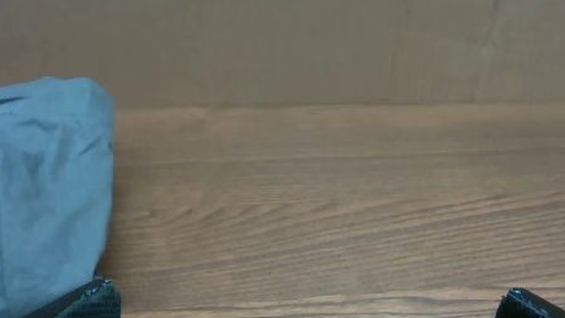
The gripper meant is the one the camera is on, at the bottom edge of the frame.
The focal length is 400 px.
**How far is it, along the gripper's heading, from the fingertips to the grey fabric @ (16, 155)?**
173 mm.

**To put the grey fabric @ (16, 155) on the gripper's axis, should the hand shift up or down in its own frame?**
Down.

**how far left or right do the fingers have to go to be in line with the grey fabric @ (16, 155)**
Left by 201 mm.

